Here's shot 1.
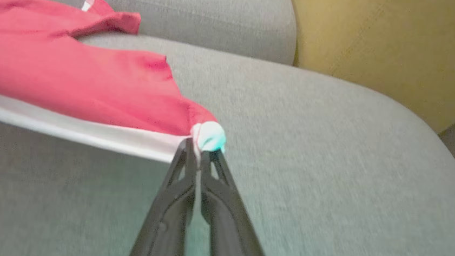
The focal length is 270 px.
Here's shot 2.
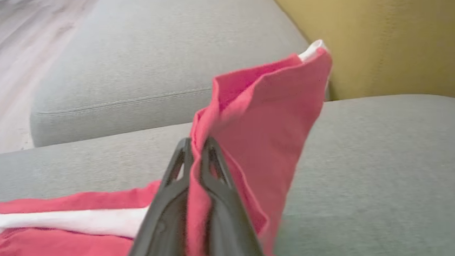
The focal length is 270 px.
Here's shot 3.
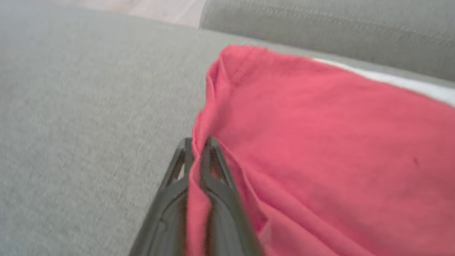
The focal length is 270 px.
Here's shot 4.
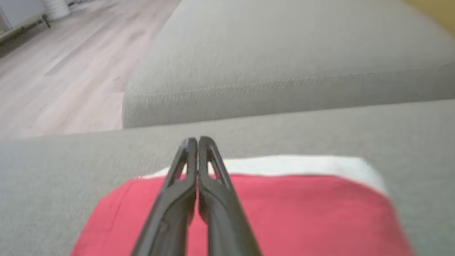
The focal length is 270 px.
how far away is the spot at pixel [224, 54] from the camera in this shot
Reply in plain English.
The camera sees the spot at pixel [224, 54] at a depth of 449 millimetres.
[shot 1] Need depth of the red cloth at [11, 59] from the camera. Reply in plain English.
Measured from the camera, the red cloth at [11, 59] is 165 millimetres away.
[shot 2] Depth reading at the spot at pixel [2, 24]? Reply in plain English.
The spot at pixel [2, 24] lies at roughly 1884 millimetres from the camera.
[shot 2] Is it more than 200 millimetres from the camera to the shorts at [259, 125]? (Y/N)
N
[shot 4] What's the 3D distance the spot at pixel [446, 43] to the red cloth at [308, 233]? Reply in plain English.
Measured point to point, the spot at pixel [446, 43] and the red cloth at [308, 233] are 443 millimetres apart.
